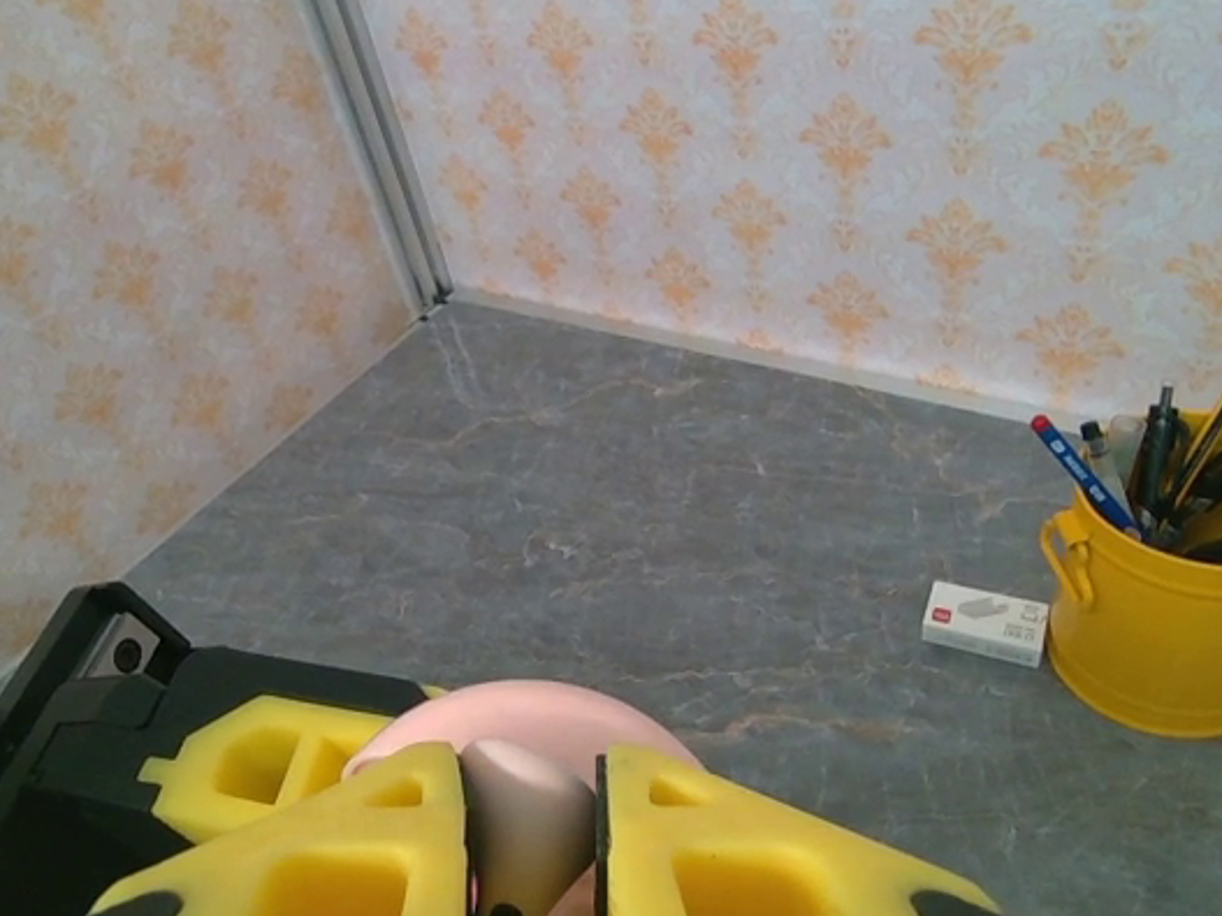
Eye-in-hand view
What does the small white box measure across? Roughly is fine. Say it as you would aloud.
three centimetres
